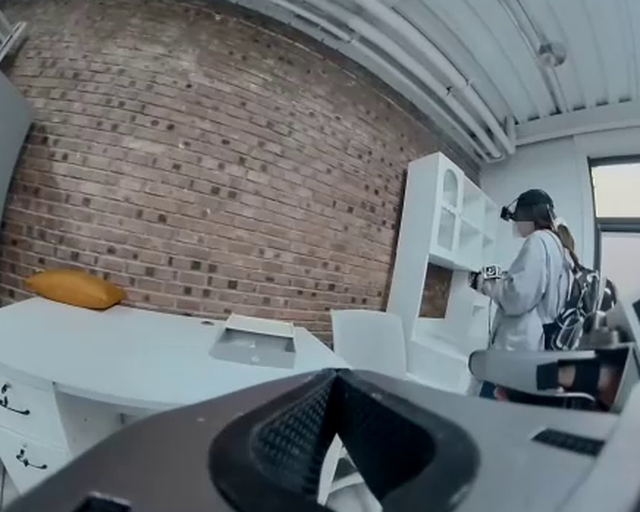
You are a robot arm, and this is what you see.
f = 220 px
How far is the spot at 225,75 from me, looking through this camera? A rough figure will do.
Answer:
0.92 m.
quick q: the spot at 147,198 farther from cam than the spot at 240,119? True or false?
Answer:
False.
Compute the norm of the vector from the spot at 449,326 to the spot at 240,119. A rough figure will do.
Answer:
2.05 m.
camera distance: the spot at 215,78 less than the spot at 449,326? True or false?
Answer:
True.
Who's closer to the camera, the spot at 350,148 or the spot at 193,75?
Answer:
The spot at 193,75.
